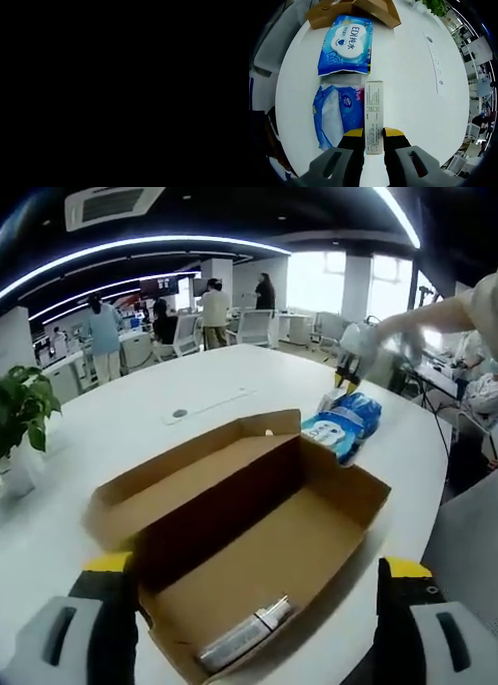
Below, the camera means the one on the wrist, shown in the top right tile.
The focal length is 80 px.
measured depth of point <437, 92> - 0.222 m.
point-to-point distance the slim white carton at <374, 117>–the table at <412, 86> - 0.145 m.
more distant of the slim white carton at <374, 117> / the table at <412, 86> - The table.
estimated 3D distance, point <437, 92> to point <351, 27> - 0.325 m.
point <360, 32> distance from lens - 0.156 m.
camera depth of point <409, 140> - 0.185 m.
depth at point <346, 58> - 0.145 m.
